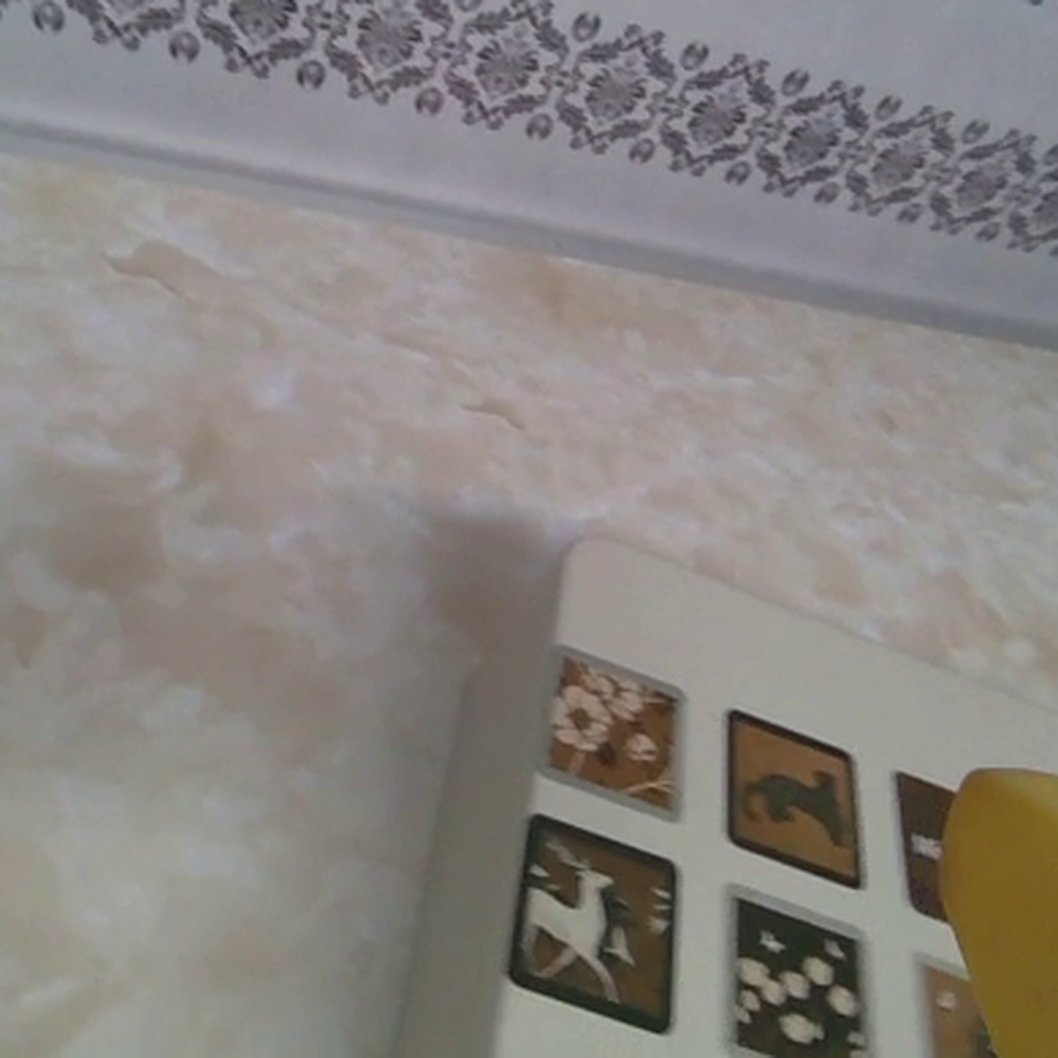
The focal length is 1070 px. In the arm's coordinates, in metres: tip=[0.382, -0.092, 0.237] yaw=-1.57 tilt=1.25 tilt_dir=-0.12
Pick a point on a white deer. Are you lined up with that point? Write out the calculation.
White deer: at (576, 923)
Where the gripper would land if lowered vertically: below the image
Offset right in the image ≈ 0.087 m
Offset up in the image ≈ 0.046 m
Image right, in the arm's axes = (cos(yaw), sin(yaw)) = (cos(-1.57), sin(-1.57)) = (0.001, -1.000)
Image up, in the arm's axes = (-sin(yaw), cos(yaw)) = (1.000, 0.001)
Move = offset right × image right + offset up × image up = 0.087 × (0.001, -1.000) + 0.046 × (1.000, 0.001) = (0.046, -0.087) m
Target = tip + move = (0.382, -0.092) + (0.046, -0.087) = (0.428, -0.179) m
Distance to move = √(0.046² + (-0.087)²) = 0.098 m
Lined up (within 0.02 m)? 0.098 ≥ 0.02, so no
